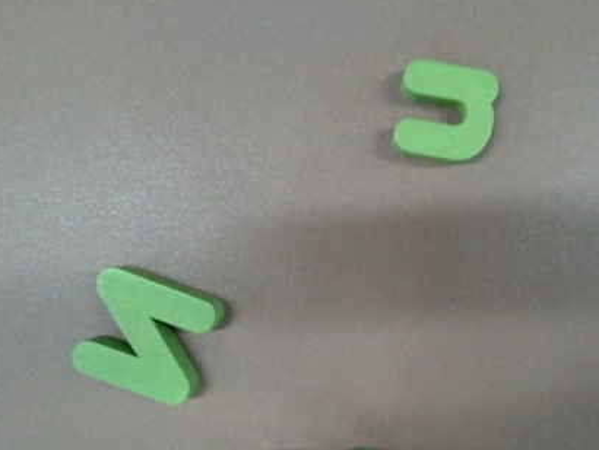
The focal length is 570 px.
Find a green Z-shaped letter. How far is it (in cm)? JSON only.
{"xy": [146, 301], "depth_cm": 14.4}
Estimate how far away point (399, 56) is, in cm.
14.7
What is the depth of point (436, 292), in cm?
15.3
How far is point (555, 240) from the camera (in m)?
0.153
